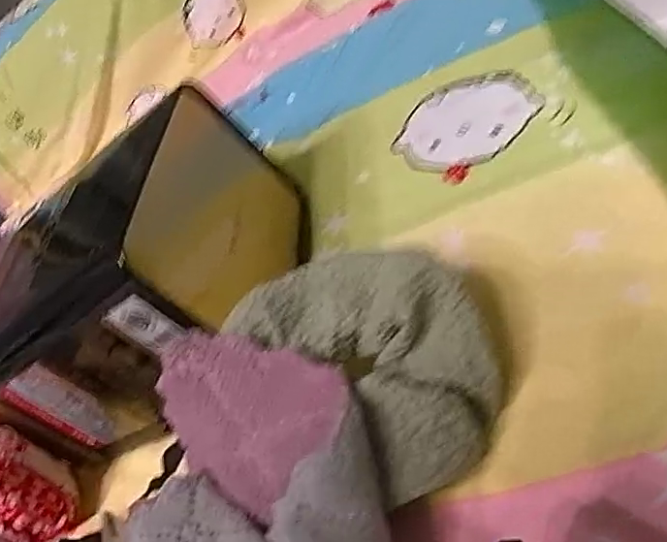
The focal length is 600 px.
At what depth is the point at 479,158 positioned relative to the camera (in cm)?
26.0

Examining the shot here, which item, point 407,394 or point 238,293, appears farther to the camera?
point 238,293

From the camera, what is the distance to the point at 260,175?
279 mm

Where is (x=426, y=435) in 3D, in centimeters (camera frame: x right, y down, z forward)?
(2.6, 4.4, 15.7)

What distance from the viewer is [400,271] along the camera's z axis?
0.569 ft

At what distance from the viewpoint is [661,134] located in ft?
0.537

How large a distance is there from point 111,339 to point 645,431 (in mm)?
175

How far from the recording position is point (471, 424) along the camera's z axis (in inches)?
6.36

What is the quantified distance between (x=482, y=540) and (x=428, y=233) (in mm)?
131

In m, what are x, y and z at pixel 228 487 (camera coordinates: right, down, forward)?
(-0.034, 0.069, 0.181)

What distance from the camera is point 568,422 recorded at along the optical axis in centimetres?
16.2

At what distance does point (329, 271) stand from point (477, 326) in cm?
4.9

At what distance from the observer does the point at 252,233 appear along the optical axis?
250 mm

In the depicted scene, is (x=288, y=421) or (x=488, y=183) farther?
(x=488, y=183)

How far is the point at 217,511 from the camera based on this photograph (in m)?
0.177

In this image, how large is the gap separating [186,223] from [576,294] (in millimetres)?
138

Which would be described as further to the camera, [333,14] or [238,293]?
[333,14]
